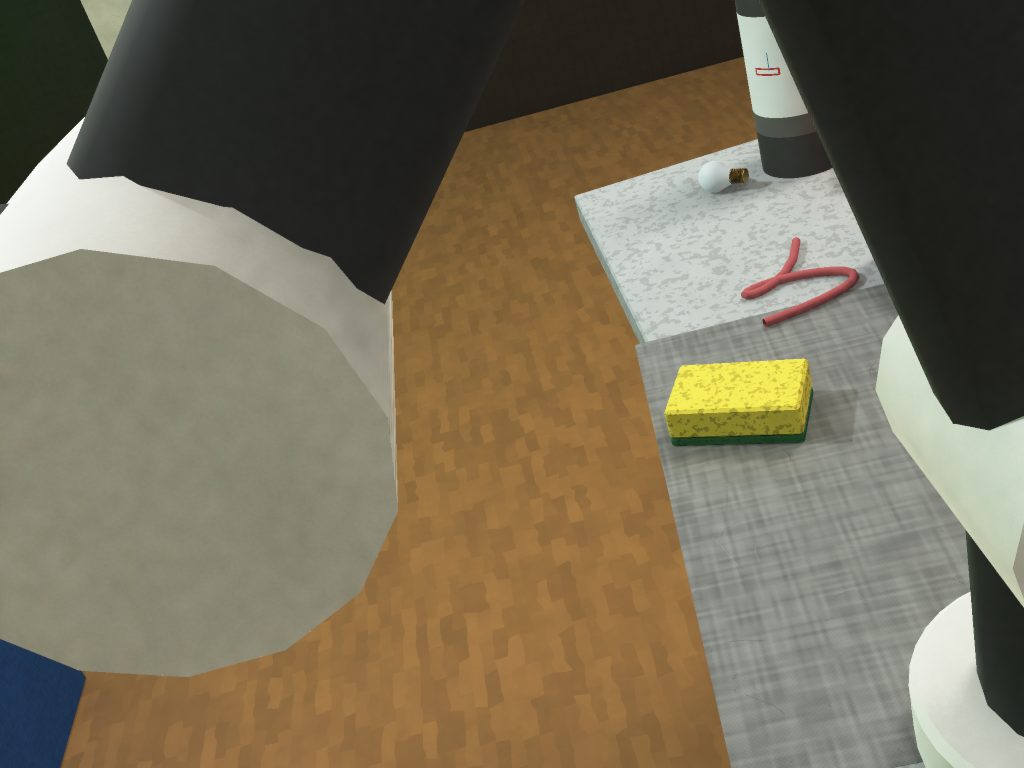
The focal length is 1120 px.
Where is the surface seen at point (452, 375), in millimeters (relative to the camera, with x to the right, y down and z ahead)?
(-128, -18, 2394)

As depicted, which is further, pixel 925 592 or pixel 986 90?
pixel 925 592

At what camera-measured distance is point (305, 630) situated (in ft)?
0.81

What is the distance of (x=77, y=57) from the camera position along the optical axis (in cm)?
361.4

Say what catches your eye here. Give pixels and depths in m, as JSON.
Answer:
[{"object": "bulb", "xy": [720, 176], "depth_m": 1.020}]

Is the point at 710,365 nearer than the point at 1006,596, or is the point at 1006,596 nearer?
the point at 1006,596

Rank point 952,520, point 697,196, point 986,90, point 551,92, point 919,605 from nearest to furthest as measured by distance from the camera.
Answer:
point 986,90, point 919,605, point 952,520, point 697,196, point 551,92

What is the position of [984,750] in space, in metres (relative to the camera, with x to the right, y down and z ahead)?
(0.188, 0.146, 0.445)

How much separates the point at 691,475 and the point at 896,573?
15.1cm

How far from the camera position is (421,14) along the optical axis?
0.747 feet

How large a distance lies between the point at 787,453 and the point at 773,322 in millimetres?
154

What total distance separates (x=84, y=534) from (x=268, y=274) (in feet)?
0.22

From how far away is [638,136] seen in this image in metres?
3.28

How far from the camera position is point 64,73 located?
364.1cm

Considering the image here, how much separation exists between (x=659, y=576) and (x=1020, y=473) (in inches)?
54.57

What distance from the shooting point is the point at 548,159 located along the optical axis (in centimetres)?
332.3

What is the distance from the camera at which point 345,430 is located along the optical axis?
22.2 centimetres

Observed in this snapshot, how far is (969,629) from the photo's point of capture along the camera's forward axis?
497 millimetres
